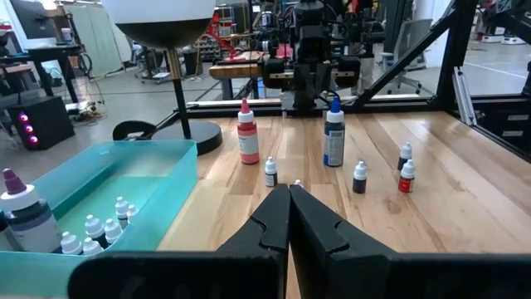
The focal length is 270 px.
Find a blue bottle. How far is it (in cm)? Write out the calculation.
Pixel: (333, 132)
Opposite edges: (333, 166), (336, 96)
Size in pixels = sqrt((336 - 333)**2 + (166 - 96)**2) = 70 px
Physical size ~ 12.0 cm
Depth = focal length * physical size / size in pixels = 270 * 12.0 / 70 = 46.3 cm
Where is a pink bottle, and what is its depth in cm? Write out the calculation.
Pixel: (247, 132)
Opposite edges: (243, 98), (251, 164)
Size in pixels = sqrt((251 - 243)**2 + (164 - 98)**2) = 66 px
Physical size ~ 12.1 cm
Depth = focal length * physical size / size in pixels = 270 * 12.1 / 66 = 49.5 cm
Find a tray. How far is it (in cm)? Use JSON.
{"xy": [166, 151], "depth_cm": 46.7}
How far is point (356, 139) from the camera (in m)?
0.58
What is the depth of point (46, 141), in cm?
279.5
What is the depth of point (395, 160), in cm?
47.8
